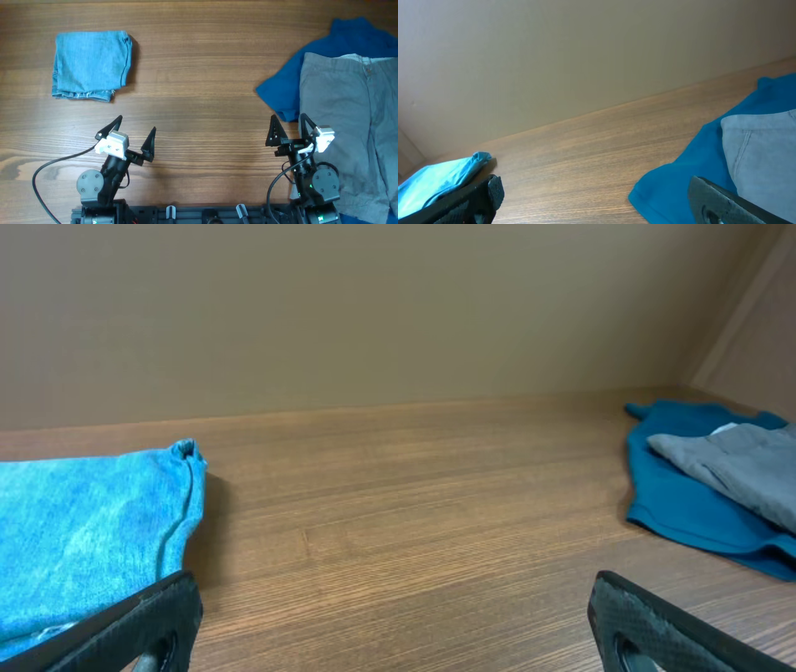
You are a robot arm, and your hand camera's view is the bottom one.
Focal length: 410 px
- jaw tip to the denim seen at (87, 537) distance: 303 mm
